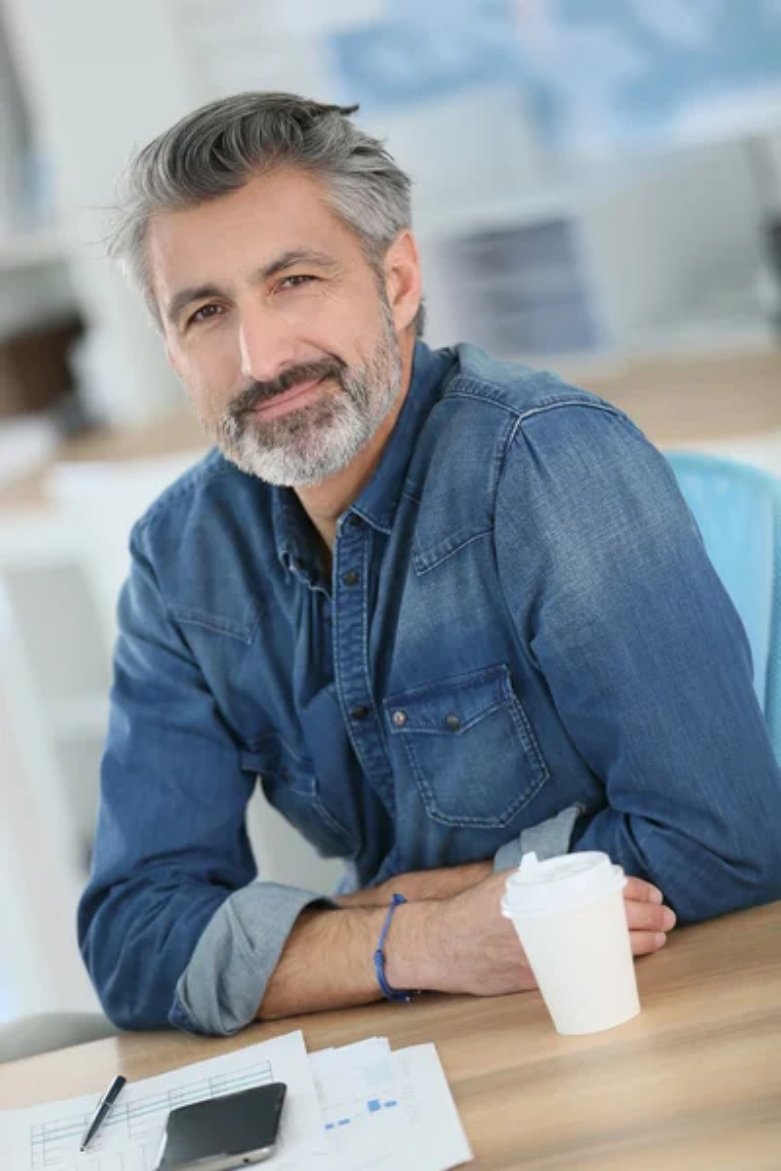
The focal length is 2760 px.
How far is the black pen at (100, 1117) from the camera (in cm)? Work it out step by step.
Edge pixels: (123, 1075), (80, 1150)
True size across the view ≈ 6.1 cm
Size in pixels = sqrt((123 - 80)^2 + (1150 - 1075)^2) = 86 px
Depth = focal length * true size / size in pixels = 2760 * 6.1 / 86 = 195.8 cm
